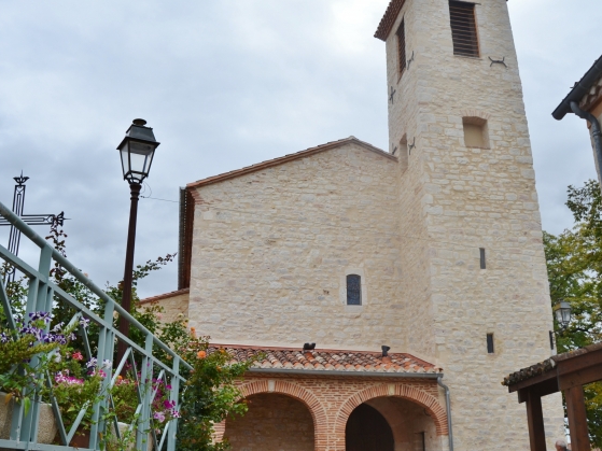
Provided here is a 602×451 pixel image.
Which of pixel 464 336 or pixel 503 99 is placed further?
pixel 503 99

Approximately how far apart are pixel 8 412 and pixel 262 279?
12667mm

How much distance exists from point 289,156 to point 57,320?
404 inches

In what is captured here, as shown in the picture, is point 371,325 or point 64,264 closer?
point 64,264

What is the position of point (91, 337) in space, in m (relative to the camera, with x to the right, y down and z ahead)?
(-2.58, 1.38, 7.90)

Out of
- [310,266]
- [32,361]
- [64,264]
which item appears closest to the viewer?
[32,361]

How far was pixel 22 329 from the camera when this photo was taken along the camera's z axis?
3132mm

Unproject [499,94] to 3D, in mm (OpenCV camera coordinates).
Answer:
(5182, -3436, 16808)

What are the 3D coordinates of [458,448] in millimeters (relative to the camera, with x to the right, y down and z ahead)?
(3216, 4559, 13146)

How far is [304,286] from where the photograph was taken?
15859mm

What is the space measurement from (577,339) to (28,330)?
20.0 metres

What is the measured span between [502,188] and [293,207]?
5222mm

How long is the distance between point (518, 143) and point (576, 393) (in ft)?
31.4

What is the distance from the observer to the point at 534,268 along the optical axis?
49.8 feet

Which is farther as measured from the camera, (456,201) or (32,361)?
(456,201)

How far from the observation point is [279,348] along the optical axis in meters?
15.1

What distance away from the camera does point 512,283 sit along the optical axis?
1492 centimetres

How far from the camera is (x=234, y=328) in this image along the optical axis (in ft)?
49.7

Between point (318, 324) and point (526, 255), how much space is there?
523 cm

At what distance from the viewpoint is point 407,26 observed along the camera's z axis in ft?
58.1

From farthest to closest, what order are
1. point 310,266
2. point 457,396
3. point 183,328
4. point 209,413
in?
1. point 310,266
2. point 457,396
3. point 183,328
4. point 209,413

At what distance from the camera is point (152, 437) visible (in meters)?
6.46

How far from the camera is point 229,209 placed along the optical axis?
16.2 m
